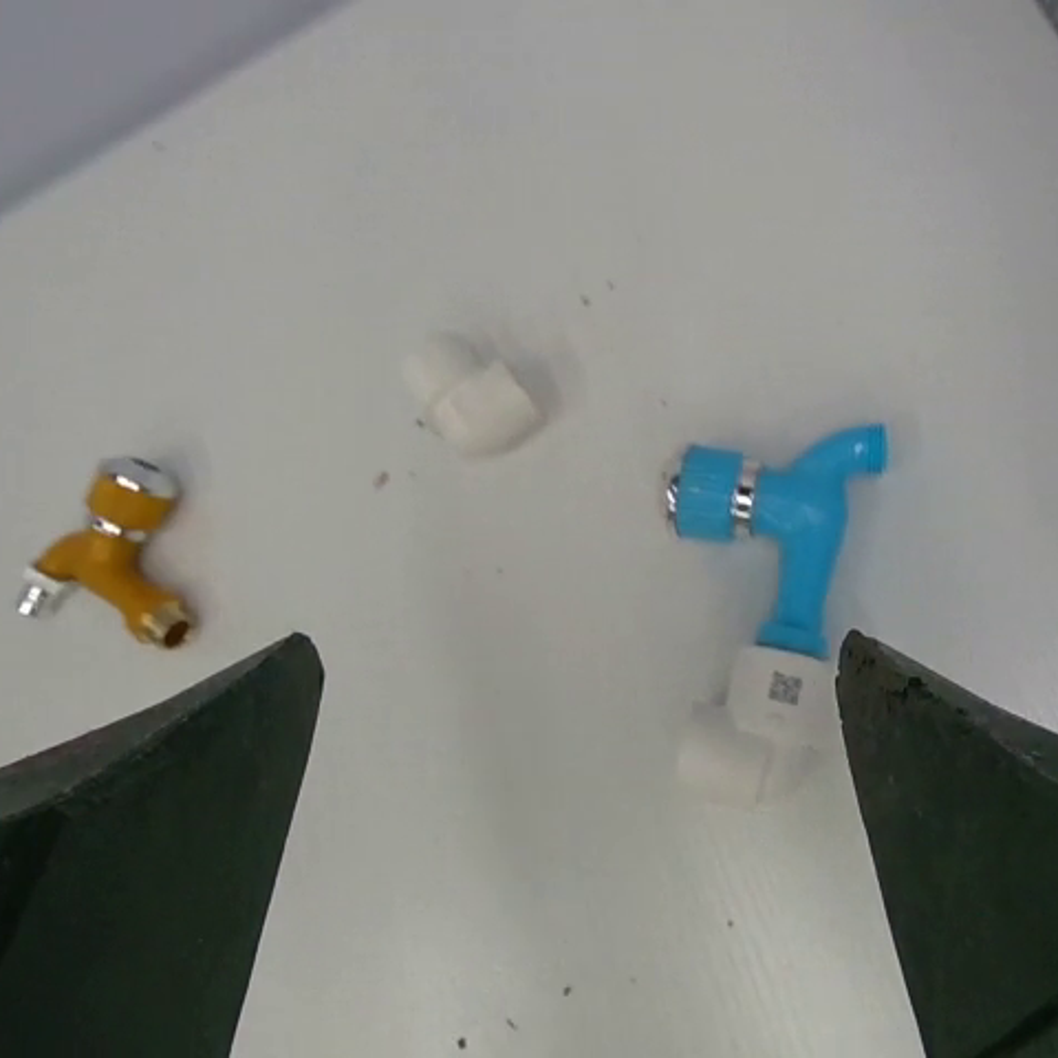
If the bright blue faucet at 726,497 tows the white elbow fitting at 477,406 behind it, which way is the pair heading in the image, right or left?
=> right
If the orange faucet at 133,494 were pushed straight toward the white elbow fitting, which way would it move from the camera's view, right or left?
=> right
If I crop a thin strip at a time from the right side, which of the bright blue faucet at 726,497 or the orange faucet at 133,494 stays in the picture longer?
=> the orange faucet
